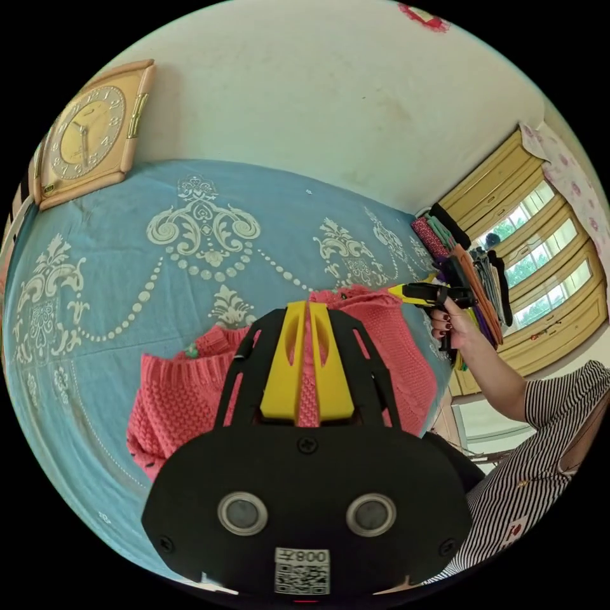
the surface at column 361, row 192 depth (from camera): 89.9 cm
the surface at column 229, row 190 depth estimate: 39.4 cm
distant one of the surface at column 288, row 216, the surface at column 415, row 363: The surface at column 288, row 216
